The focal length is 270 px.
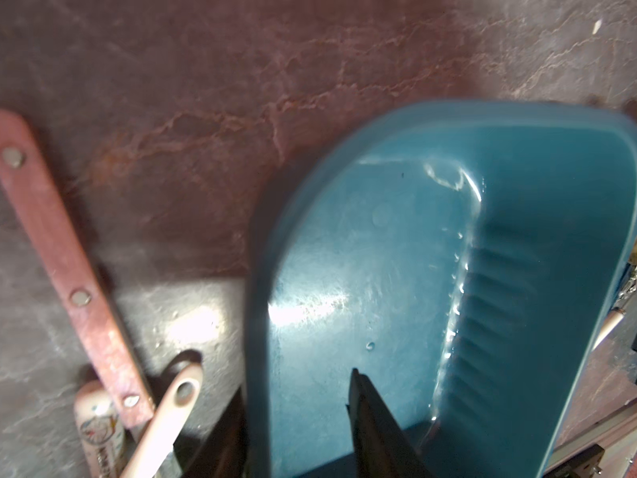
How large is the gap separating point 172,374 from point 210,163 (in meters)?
0.093

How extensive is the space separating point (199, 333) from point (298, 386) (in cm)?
6.2

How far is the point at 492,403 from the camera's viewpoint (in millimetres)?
179

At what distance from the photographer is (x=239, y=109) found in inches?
4.06

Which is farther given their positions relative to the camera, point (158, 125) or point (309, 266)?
point (309, 266)

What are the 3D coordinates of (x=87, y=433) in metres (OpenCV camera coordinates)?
(-0.094, 0.074, 0.105)

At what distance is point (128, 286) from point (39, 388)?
5.2 cm

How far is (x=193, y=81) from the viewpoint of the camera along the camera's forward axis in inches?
3.72

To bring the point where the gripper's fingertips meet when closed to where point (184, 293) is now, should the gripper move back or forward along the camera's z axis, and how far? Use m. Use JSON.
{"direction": "forward", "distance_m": 0.020}

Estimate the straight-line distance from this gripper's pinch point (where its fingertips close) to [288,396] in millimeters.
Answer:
61

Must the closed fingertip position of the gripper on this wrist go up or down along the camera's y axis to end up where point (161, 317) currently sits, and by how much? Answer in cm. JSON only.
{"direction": "up", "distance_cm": 1.8}

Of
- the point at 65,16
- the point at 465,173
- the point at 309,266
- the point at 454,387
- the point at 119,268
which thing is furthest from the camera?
the point at 454,387

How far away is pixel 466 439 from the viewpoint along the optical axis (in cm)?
19.4

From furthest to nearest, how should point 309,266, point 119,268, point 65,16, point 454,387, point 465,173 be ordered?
point 454,387, point 465,173, point 309,266, point 119,268, point 65,16

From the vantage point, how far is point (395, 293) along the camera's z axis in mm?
158

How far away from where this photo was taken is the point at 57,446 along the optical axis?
0.366 ft

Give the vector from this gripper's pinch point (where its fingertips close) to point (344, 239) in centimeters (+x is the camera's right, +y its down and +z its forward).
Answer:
(1.8, -4.9, 3.8)

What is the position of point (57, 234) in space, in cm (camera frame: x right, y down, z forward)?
(-8.5, -0.1, 8.3)

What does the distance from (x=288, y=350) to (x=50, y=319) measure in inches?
3.90

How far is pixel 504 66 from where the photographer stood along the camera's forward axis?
0.150 meters

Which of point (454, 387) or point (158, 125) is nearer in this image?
point (158, 125)

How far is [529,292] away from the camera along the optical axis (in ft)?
0.515

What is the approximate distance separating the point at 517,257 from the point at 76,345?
0.219 metres

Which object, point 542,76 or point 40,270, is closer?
point 40,270

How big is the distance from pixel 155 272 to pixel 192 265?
14mm

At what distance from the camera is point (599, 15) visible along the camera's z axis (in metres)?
0.168

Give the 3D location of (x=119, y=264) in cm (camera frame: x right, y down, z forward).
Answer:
(-7.8, 0.9, 10.1)
